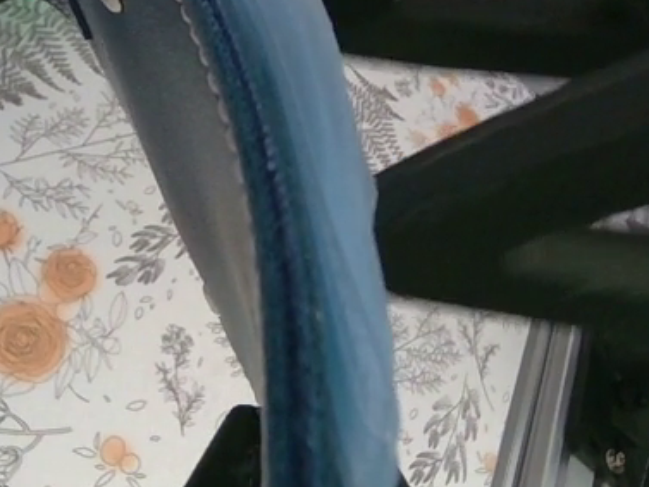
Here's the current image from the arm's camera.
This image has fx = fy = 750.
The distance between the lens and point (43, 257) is 36.3 centimeters.
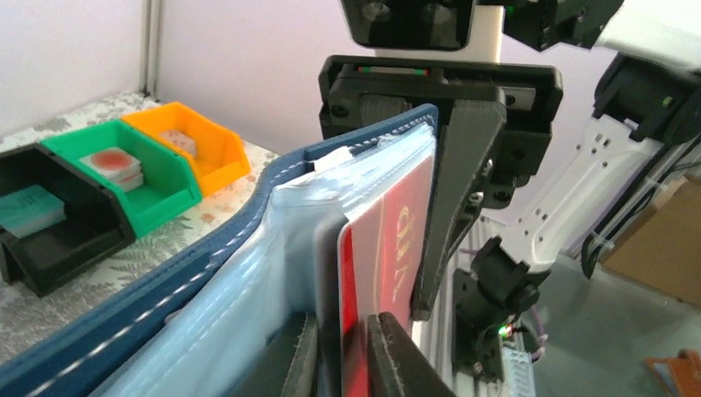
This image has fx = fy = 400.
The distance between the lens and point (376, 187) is 9.3 centimeters.
